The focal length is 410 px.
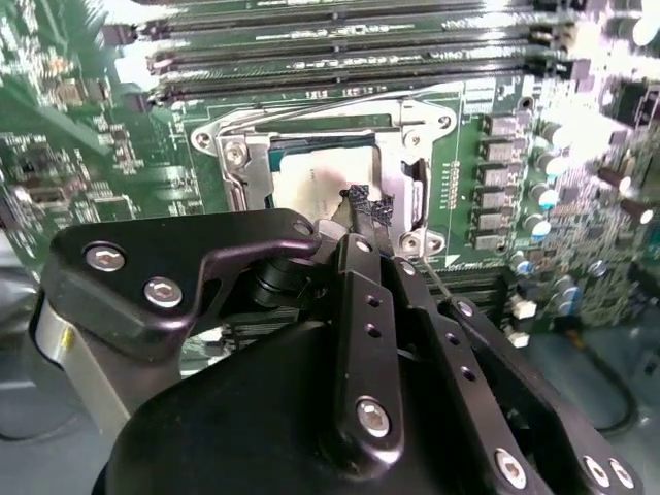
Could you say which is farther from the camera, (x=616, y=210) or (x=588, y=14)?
(x=616, y=210)

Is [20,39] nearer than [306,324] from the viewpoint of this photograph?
No

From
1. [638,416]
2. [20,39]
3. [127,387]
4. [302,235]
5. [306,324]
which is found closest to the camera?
[127,387]

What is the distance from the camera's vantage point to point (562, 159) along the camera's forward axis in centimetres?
16.0

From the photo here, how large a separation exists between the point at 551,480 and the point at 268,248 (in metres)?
0.077

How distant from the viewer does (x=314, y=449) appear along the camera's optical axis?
0.062 m

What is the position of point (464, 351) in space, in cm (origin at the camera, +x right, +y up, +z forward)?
(3.0, -2.4, 9.1)

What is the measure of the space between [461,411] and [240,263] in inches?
2.22

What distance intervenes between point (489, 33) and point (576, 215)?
9.2 centimetres

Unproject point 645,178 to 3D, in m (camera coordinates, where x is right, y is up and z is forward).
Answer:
(0.136, 0.029, 0.174)

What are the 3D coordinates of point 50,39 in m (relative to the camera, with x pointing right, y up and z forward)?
(-0.096, 0.071, 0.140)

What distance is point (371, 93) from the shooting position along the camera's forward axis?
15.2 centimetres

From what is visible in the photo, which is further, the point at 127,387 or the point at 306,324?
the point at 306,324

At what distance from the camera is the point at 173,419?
56 mm

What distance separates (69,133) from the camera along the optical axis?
156 mm

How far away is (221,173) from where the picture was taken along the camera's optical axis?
167 mm

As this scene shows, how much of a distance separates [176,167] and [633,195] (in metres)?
0.197

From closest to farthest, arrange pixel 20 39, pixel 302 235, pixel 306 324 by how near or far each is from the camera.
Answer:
pixel 306 324 < pixel 302 235 < pixel 20 39

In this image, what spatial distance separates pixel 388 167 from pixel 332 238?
0.044 metres

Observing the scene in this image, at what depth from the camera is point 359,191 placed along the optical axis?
0.159 meters

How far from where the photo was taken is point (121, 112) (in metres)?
0.153

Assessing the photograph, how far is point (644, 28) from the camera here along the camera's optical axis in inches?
5.44

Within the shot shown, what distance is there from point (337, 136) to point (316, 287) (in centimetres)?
6.8
